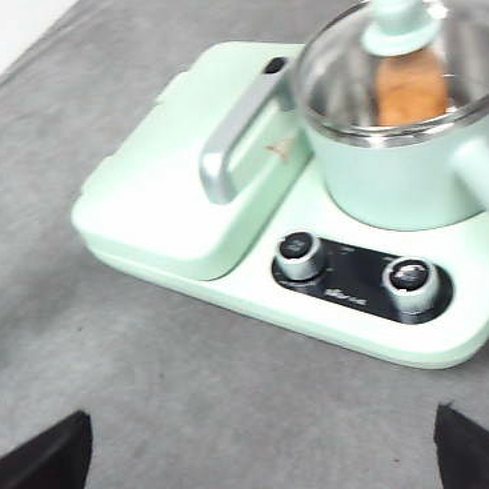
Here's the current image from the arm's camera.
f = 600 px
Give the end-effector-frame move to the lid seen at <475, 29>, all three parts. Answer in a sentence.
In the tool frame, the lid seen at <475, 29> is offset from the fingertips by 14.2 centimetres right, 8.5 centimetres up and 33.5 centimetres forward.
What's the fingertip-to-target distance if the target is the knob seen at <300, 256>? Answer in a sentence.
The knob seen at <300, 256> lies roughly 29.9 centimetres from the fingertips.
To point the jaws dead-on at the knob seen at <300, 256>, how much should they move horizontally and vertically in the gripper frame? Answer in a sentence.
To line the gripper up with the knob seen at <300, 256> in its own frame, it should move 2.6 centimetres right and 6.1 centimetres down.
